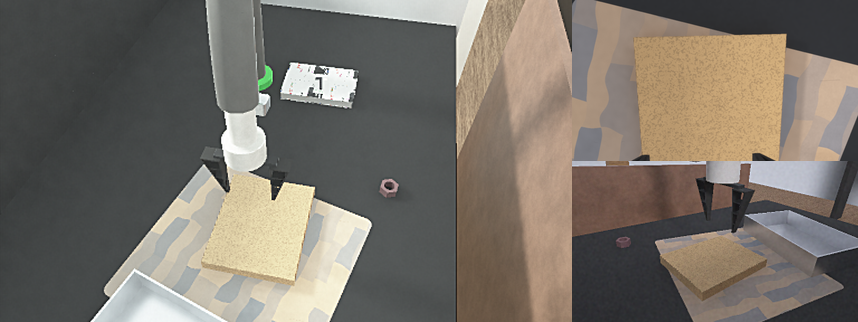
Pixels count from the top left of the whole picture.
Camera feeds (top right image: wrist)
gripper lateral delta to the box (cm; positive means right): +1.0
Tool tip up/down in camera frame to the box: up
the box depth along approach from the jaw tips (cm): 8.4
